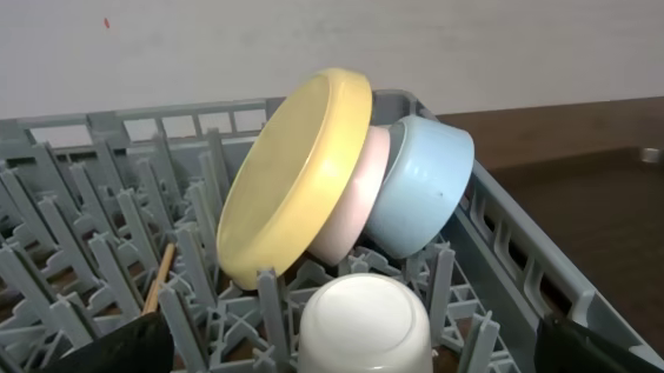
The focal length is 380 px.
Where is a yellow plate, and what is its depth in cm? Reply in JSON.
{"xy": [300, 162], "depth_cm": 22.8}
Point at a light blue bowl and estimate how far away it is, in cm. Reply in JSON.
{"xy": [431, 159], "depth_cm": 26.5}
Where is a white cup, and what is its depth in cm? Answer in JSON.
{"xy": [365, 353], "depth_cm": 15.4}
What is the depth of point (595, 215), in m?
0.394
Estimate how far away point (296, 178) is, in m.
0.222
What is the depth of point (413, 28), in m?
0.562
